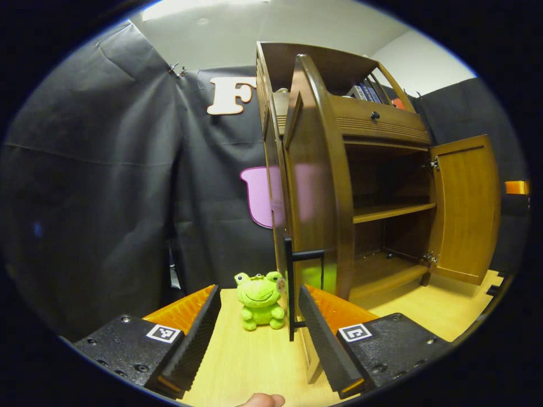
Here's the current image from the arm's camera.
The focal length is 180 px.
ok so the spot at pixel [343, 305] and the spot at pixel [150, 327], which one is further away from the camera in this shot
the spot at pixel [343, 305]
ok so the spot at pixel [180, 140] and the spot at pixel [137, 232], which one is further away from the camera in this shot
the spot at pixel [180, 140]
ok so the spot at pixel [120, 254] and the spot at pixel [207, 159], which one is further away from the camera in this shot
the spot at pixel [207, 159]
What's the z-distance of the spot at pixel [375, 98] from the camera?
~607 millimetres
Taking depth into account, what's the distance between the spot at pixel [120, 254] and the spot at pixel [137, 232]?
~88 millimetres
What's the distance between the spot at pixel [180, 140] and the spot at pixel [343, 305]?
~794 millimetres
Not the pixel distance, the real one: how far is the spot at pixel [150, 327] from the spot at pixel [375, 98]?
~1011 millimetres
